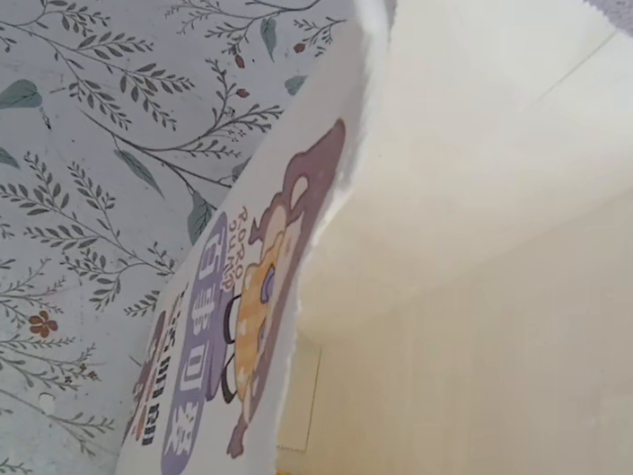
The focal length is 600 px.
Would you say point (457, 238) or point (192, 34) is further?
point (192, 34)

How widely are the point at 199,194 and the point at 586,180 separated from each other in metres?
0.264

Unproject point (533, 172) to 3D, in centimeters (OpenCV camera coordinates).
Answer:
(6.5, -1.7, 19.3)

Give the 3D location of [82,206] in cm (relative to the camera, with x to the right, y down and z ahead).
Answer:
(-14.4, -1.6, 36.6)

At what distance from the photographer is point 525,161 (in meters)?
0.189

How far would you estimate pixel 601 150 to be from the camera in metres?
0.179

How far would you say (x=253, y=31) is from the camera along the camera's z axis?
1.526ft

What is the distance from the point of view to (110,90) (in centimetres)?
40.1

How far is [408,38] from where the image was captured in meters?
0.159

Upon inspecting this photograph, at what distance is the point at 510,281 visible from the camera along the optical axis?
23.0 centimetres

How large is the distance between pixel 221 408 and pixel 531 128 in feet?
0.366

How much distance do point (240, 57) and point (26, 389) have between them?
0.259 metres

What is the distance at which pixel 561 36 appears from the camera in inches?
5.97

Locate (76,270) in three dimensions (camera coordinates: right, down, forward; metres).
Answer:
(-0.143, 0.020, 0.350)

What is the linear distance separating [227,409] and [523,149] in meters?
0.111

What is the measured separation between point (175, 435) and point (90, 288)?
0.611 ft

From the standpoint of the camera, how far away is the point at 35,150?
36.6cm

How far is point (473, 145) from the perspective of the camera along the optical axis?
18.8 cm
